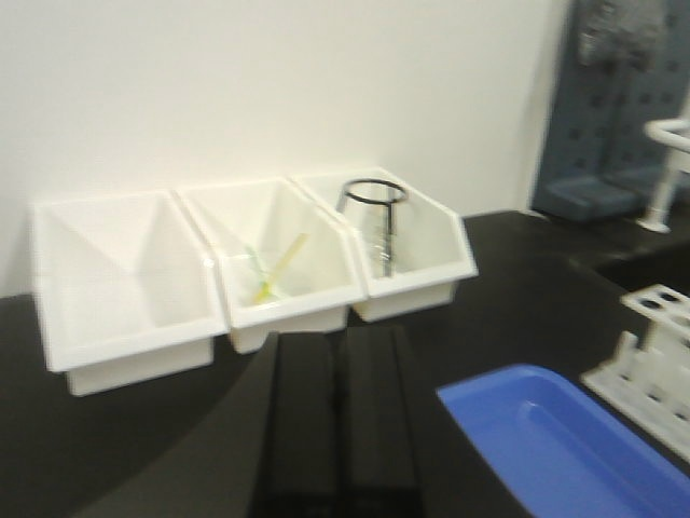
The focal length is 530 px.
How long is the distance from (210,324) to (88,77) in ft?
1.02

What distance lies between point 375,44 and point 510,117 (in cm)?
30.6

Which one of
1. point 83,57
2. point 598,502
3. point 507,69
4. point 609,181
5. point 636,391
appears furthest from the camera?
point 609,181

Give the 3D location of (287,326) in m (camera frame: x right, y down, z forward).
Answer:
(-0.051, 0.098, 0.582)

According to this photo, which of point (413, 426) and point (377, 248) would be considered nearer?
point (413, 426)

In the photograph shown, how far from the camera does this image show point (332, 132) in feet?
2.50

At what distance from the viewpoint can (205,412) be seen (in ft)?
1.64

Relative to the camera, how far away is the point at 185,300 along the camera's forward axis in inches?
23.20

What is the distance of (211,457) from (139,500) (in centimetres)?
1.2

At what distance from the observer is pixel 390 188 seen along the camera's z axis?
70.9cm

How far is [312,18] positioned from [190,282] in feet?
1.20

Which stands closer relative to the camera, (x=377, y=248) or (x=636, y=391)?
(x=636, y=391)

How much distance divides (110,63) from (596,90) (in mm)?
790

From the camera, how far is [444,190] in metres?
0.91

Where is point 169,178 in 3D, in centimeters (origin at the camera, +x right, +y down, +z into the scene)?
(-20.9, -7.4, 68.0)

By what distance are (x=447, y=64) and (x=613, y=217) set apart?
449 millimetres

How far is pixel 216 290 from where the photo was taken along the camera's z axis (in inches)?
20.81

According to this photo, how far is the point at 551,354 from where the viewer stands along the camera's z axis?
613 millimetres

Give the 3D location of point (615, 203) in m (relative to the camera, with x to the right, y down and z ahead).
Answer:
(0.501, -0.059, 0.957)

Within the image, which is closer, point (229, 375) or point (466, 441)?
point (466, 441)

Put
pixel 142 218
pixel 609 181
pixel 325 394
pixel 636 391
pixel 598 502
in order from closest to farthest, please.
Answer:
pixel 325 394 < pixel 598 502 < pixel 636 391 < pixel 142 218 < pixel 609 181

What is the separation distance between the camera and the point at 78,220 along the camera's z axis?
2.091 feet

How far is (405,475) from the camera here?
7.5 cm
